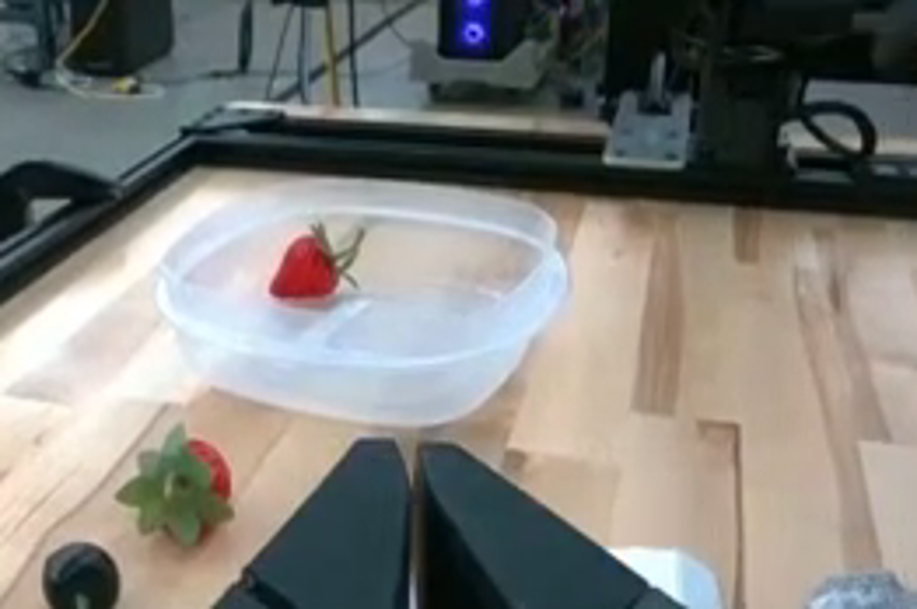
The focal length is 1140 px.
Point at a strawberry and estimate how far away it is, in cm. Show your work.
Location: (180, 488)
Edges: (140, 522), (222, 456)
Apparent size = sqrt((222 - 140)**2 + (522 - 456)**2) = 105 px
Actual size ~ 3.7 cm
Depth = focal length * actual size / apparent size = 1140 * 3.7 / 105 = 40.2 cm
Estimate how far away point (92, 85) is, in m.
4.03
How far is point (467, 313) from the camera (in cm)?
54.3
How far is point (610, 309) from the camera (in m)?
0.57
